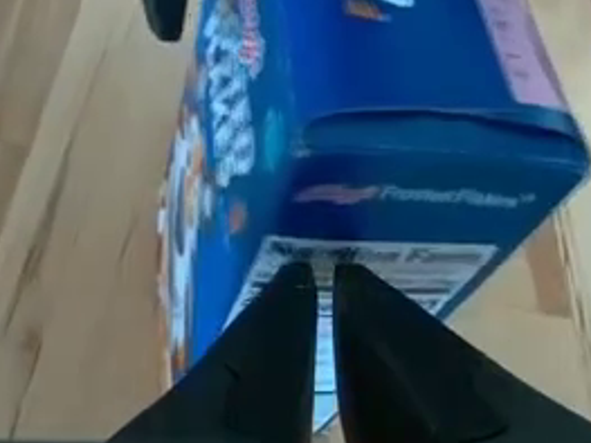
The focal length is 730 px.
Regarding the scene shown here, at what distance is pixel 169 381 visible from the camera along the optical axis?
18.7 centimetres

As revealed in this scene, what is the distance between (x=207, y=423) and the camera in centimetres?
6.1

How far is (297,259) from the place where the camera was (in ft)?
0.344

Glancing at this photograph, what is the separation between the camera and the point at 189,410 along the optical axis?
64mm

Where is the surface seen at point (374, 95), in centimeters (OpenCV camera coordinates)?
(1.0, -1.5, 8.9)

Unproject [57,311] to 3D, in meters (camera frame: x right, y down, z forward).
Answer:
(-0.063, 0.024, 0.191)

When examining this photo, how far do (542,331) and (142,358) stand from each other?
124 mm

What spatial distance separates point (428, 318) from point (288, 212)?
0.88 inches

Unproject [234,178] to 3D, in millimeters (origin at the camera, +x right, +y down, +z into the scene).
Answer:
(-9, -6, 109)

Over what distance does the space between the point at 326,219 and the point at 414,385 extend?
0.104 ft

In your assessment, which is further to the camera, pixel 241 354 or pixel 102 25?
pixel 102 25

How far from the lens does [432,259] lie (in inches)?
4.28

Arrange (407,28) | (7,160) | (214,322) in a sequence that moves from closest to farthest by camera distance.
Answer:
(407,28) < (214,322) < (7,160)

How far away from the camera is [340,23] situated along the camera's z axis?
0.309 ft

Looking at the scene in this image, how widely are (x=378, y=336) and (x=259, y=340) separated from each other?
1.4cm

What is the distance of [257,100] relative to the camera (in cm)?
10.1

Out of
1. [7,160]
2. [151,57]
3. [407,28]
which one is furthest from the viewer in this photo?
[151,57]

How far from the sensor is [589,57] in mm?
317

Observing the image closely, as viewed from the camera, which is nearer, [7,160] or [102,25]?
[7,160]

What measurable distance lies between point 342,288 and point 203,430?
4.0 cm

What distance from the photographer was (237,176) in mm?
109
